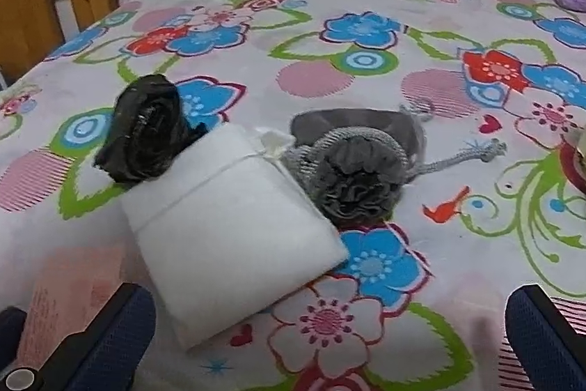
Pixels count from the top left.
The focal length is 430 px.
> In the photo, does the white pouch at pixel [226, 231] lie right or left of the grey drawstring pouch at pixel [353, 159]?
left
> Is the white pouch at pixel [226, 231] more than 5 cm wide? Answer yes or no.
yes
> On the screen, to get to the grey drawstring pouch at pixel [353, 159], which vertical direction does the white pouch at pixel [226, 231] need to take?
up
